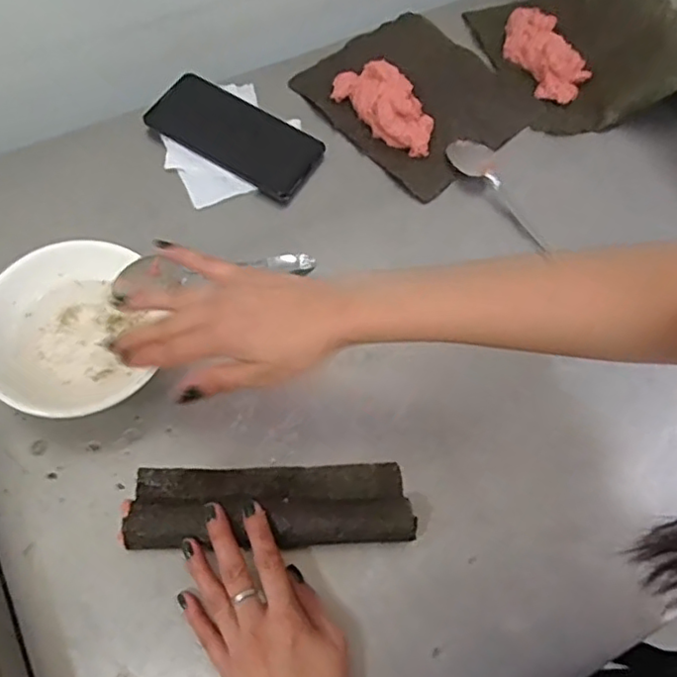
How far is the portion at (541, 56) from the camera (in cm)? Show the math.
Edge pixels: (510, 13), (577, 97)
Physical size parallel to the image plane ≈ 11.0 cm
Apparent size = √((577 - 510)² + (97 - 13)²) = 107 px
Focal length ≈ 630 px
Distance = focal length × physical size / apparent size = 630 × 11.0 / 107 = 64.8 cm
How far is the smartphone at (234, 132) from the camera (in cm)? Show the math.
Edge pixels: (164, 93), (309, 178)
Physical size parallel to the image plane ≈ 16.1 cm
Apparent size = √((309 - 164)² + (178 - 93)²) = 168 px
Distance = focal length × physical size / apparent size = 630 × 16.1 / 168 = 60.4 cm
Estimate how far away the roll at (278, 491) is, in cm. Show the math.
Edge pixels: (120, 525), (416, 518)
Physical size parallel to the image plane ≈ 21.4 cm
Apparent size = √((416 - 120)² + (525 - 518)²) = 296 px
Distance = focal length × physical size / apparent size = 630 × 21.4 / 296 = 45.5 cm
